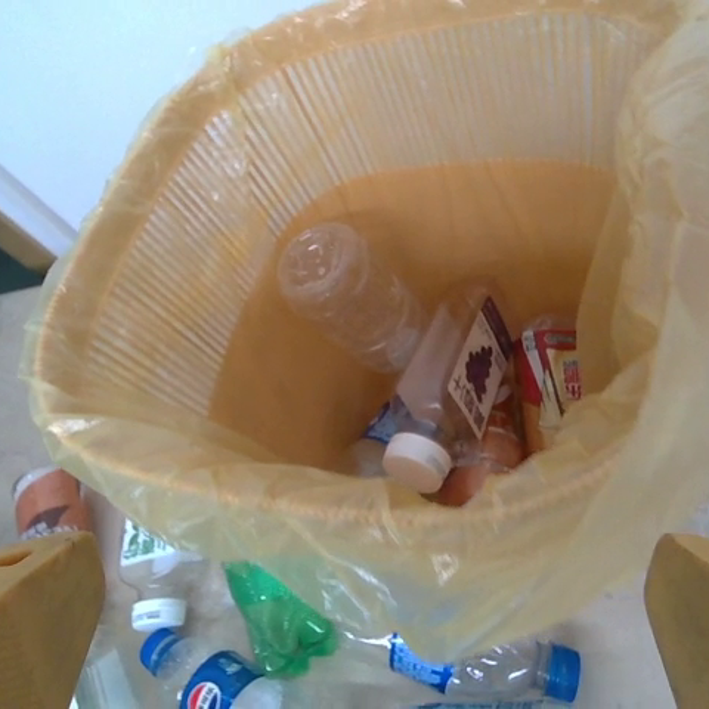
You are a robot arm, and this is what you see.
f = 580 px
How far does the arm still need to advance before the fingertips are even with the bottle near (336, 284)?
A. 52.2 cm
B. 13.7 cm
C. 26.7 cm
C.
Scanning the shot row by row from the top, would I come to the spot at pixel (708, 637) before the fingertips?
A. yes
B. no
B.
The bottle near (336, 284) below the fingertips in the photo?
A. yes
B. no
B.
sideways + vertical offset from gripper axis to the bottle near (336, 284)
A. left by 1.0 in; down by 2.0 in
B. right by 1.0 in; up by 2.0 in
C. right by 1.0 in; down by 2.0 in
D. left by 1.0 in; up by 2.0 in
A.
